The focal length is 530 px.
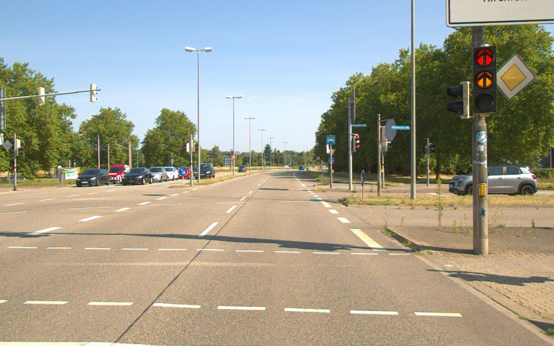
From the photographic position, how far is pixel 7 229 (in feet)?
40.8

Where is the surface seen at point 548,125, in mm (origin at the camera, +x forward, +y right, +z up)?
(45893, 23693, 3908)

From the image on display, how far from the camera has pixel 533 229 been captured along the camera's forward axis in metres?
12.5

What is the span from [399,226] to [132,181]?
34.2m

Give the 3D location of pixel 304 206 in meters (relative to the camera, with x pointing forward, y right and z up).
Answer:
(20.33, 1.07, -1.22)

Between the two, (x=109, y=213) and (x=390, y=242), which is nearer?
(x=390, y=242)

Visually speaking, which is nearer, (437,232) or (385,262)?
(385,262)

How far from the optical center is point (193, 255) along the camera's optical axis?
29.2 feet

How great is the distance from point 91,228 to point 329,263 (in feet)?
22.7

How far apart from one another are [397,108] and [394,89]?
268 cm

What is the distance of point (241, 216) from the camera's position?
16.1 meters

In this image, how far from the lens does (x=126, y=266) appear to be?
794 cm

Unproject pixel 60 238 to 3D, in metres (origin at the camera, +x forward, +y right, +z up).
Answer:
(10.93, -4.47, -1.29)

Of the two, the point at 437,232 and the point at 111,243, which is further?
the point at 437,232

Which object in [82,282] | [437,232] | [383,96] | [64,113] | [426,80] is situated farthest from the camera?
[64,113]

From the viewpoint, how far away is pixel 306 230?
12.8 metres

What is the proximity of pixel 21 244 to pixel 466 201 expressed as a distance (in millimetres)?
15914

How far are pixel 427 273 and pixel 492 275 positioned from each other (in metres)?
0.89

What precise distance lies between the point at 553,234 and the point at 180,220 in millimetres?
9346

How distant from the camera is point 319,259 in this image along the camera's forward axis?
874 centimetres

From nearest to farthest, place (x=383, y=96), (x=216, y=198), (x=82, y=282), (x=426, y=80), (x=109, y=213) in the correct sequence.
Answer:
(x=82, y=282) → (x=109, y=213) → (x=216, y=198) → (x=426, y=80) → (x=383, y=96)

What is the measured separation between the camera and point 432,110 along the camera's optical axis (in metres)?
47.7

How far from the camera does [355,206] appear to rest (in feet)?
66.3
